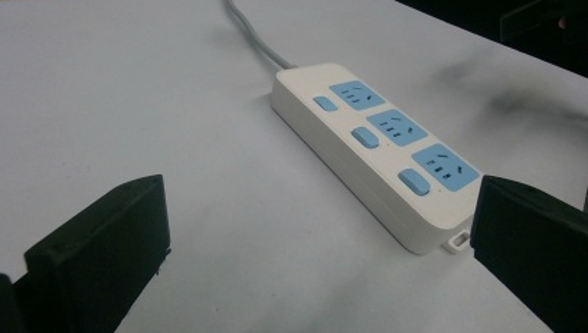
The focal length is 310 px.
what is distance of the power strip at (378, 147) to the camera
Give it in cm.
19.9cm, roughly.
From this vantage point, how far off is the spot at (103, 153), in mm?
Close to 193mm.
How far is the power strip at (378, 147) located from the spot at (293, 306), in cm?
Around 10.8cm, point to point.
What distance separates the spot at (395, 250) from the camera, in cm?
The spot at (395, 250) sits about 18.2cm away.
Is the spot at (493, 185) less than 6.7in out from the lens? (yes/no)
yes
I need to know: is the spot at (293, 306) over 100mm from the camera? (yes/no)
yes
